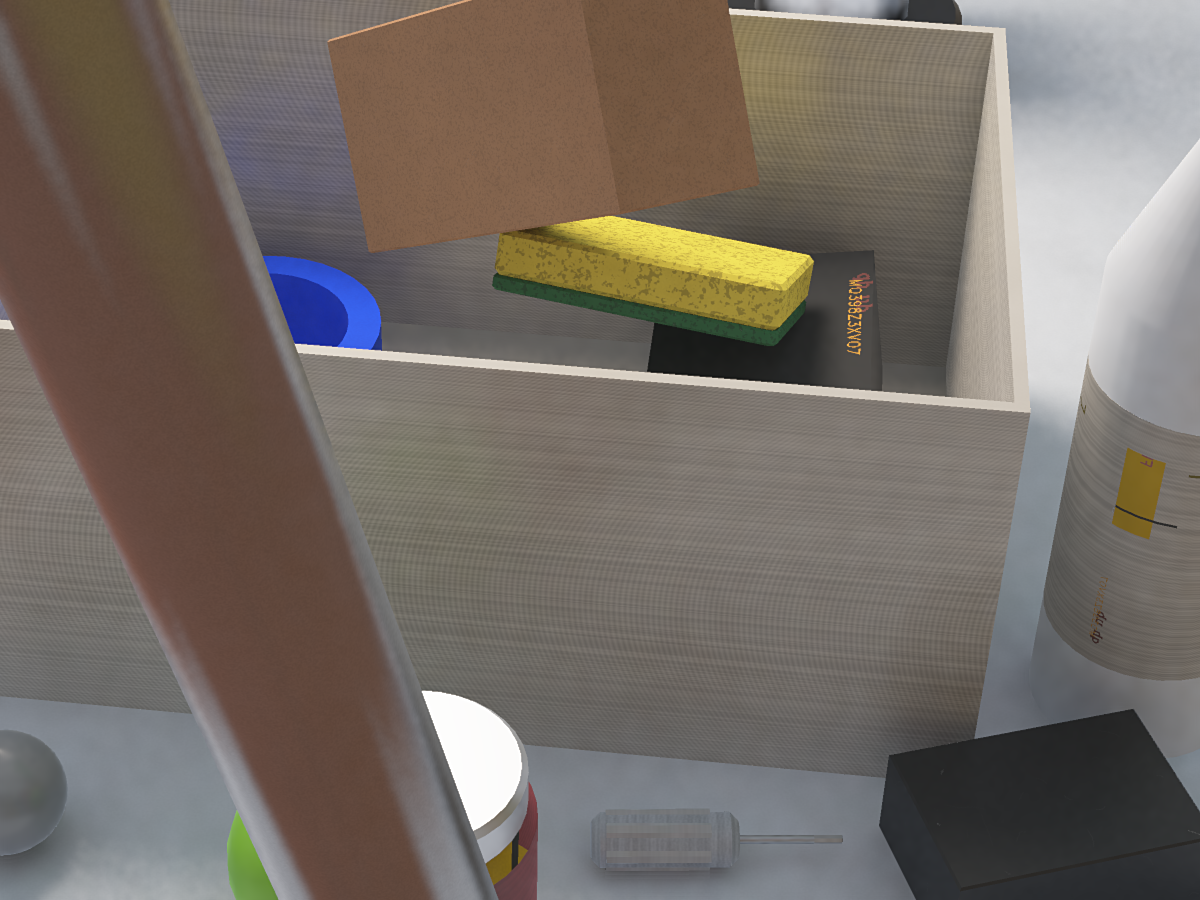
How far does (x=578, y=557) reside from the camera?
81.0cm

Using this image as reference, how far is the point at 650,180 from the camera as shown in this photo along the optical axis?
80.1cm

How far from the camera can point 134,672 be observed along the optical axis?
86.6 cm

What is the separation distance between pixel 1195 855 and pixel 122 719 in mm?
387

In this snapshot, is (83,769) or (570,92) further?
(83,769)

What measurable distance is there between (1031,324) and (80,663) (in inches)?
18.48

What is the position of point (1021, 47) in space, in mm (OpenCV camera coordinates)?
(232, -222, 1299)

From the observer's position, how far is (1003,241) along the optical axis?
83.8 cm

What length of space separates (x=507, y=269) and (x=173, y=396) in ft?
1.629

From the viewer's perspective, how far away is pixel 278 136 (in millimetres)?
1018

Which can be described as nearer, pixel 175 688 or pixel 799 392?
pixel 799 392

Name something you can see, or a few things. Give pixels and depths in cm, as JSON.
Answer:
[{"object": "box", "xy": [539, 114], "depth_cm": 81.3}]

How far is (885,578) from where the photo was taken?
801 mm

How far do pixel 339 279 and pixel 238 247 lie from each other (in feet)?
1.955

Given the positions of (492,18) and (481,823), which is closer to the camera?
(481,823)

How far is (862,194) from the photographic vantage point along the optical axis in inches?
39.59

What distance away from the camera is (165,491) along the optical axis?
436mm

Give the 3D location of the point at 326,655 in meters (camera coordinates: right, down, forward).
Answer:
(-0.055, 0.041, 0.471)
